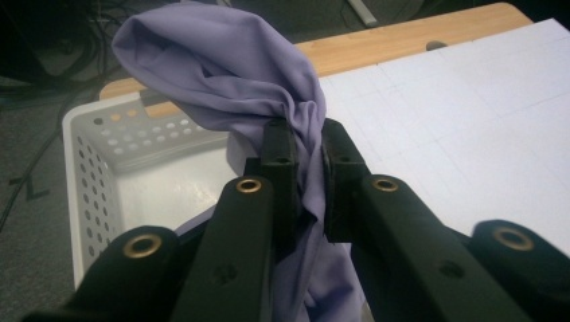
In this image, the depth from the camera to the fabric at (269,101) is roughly 0.12 m.
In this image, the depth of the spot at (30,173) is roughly 1.01 m.
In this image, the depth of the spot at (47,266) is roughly 0.88 m.
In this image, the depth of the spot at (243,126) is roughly 0.12 m.
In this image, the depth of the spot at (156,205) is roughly 0.31 m.
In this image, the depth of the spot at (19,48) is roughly 1.06 m.
